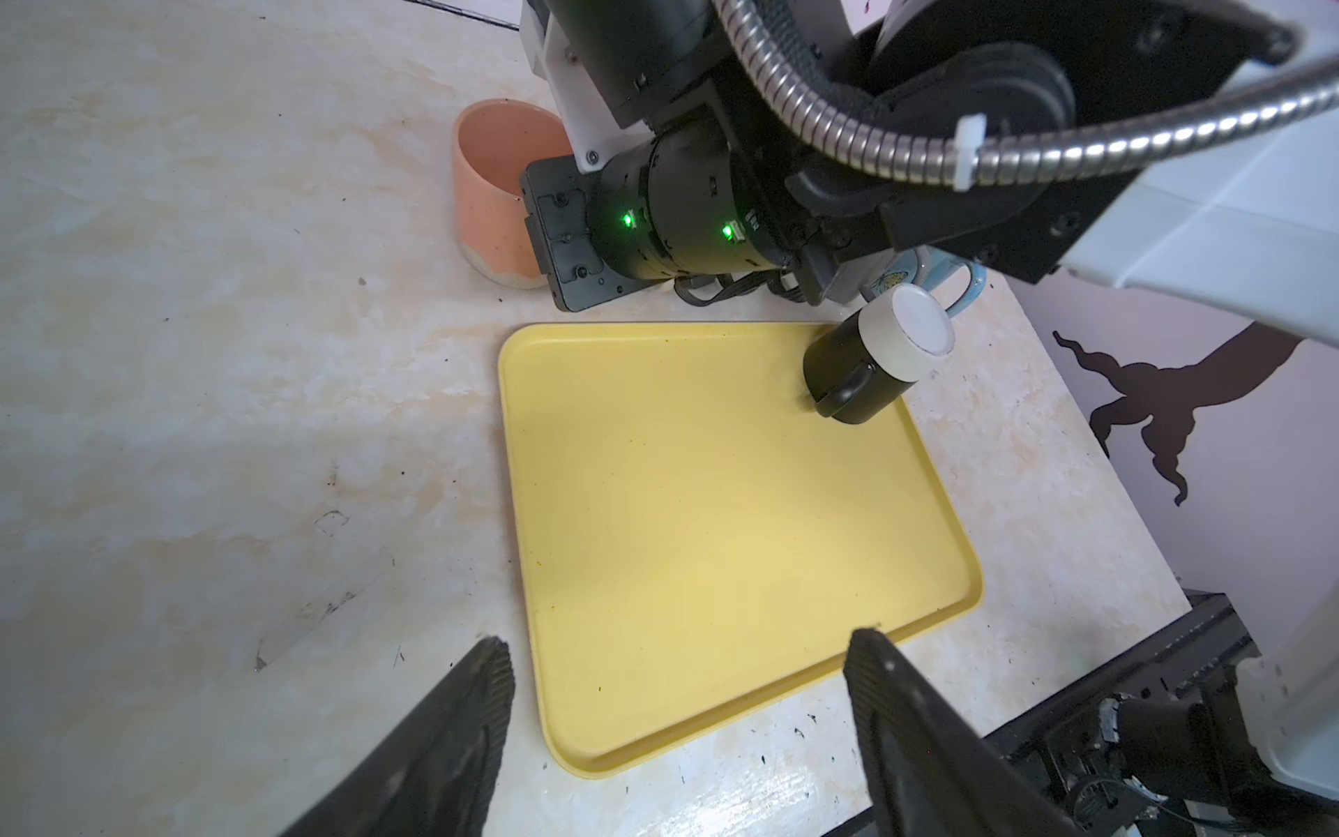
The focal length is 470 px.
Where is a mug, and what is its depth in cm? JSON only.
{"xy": [890, 344], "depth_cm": 37.2}
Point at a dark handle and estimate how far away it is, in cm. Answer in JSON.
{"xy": [862, 373], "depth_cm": 38.3}
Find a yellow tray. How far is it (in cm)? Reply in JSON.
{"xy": [727, 527], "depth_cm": 35.1}
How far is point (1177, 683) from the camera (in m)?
0.464
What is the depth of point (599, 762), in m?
0.259
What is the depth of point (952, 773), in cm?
6.0
